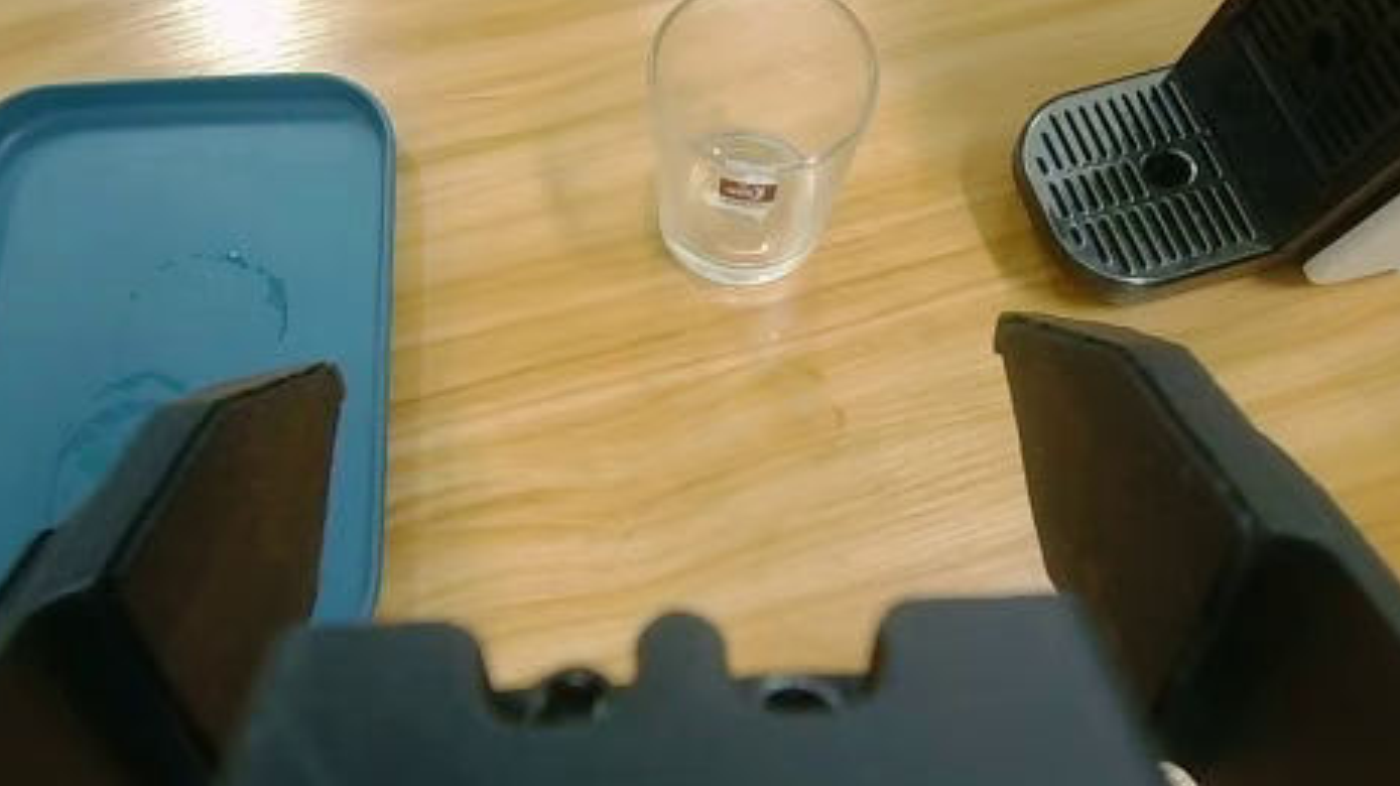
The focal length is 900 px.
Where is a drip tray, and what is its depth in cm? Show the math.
Pixel: (1132, 194)
Opposite edges: (1073, 91), (1182, 280)
Size in pixels = √((1182 − 1073)² + (280 − 91)²) = 218 px
Actual size ≈ 8.3 cm
Depth = focal length × actual size ÷ size in pixels = 900 × 8.3 ÷ 218 = 34.3 cm
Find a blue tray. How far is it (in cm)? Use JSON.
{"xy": [149, 240], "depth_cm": 34.6}
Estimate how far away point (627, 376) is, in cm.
33.3
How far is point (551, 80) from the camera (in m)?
0.37
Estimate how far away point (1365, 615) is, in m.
0.07
